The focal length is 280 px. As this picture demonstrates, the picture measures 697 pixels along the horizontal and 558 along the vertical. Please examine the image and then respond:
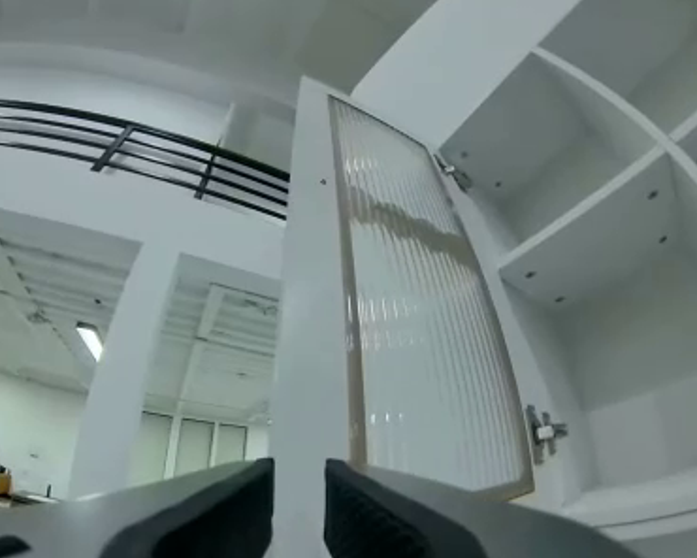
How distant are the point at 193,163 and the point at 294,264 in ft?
8.176

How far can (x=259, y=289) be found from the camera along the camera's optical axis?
1.712m

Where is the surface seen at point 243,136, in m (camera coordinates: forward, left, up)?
(3.530, 1.335, 1.960)

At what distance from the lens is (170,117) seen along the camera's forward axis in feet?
8.492

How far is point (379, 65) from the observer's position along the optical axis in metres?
1.797

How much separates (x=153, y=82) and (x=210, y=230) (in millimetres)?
2809

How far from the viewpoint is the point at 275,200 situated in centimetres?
231.4

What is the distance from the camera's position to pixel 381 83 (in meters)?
1.675

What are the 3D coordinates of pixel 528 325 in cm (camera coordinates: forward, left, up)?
(38.1, -25.8, -5.9)

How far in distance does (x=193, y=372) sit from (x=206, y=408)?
6.746ft

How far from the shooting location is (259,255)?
1663mm

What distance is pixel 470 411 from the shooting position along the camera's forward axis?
8.66 inches

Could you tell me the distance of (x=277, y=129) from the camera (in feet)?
11.572

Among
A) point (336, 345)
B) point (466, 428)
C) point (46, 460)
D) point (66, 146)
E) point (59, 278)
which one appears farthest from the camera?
point (46, 460)

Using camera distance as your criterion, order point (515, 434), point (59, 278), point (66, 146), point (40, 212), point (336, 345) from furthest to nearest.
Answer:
point (59, 278), point (66, 146), point (40, 212), point (515, 434), point (336, 345)

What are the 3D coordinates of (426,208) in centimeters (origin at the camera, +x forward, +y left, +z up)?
(38.0, -10.4, 9.4)

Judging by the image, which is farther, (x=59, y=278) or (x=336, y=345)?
(x=59, y=278)

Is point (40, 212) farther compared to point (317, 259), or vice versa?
point (40, 212)

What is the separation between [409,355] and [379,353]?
0.100ft

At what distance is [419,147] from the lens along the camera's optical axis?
52.3 centimetres

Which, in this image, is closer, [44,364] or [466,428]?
[466,428]

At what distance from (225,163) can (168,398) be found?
4075 millimetres

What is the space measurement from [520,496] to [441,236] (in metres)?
0.292
